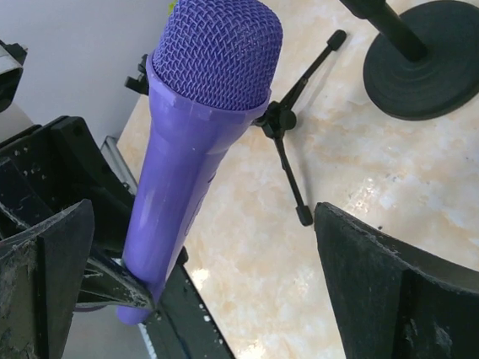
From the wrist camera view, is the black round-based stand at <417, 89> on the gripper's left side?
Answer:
No
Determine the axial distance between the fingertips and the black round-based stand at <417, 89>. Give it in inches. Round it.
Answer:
7 in
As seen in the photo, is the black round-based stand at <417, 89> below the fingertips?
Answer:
No
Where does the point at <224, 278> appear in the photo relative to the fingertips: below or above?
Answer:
Below
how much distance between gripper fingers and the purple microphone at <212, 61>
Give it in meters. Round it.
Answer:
0.06 m
